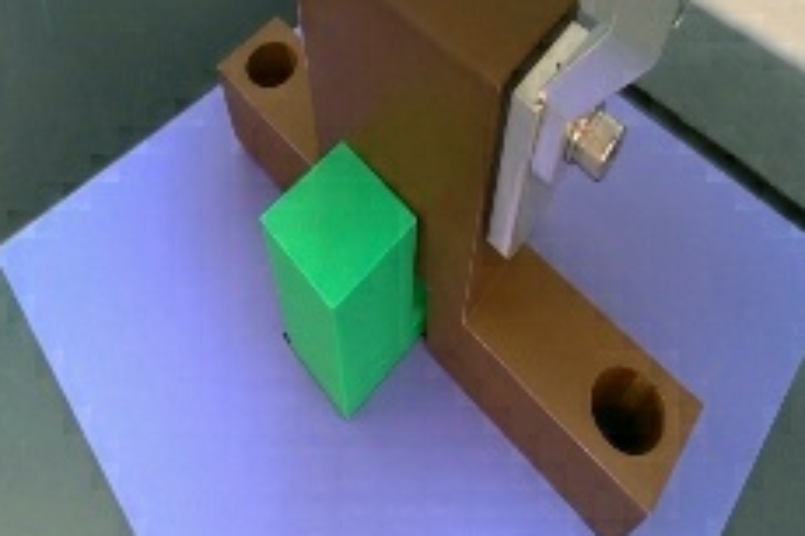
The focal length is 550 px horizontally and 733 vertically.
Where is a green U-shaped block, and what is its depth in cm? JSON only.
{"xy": [341, 246], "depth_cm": 14.2}
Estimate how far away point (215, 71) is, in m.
0.326
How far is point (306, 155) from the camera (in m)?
0.189
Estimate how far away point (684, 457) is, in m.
0.171
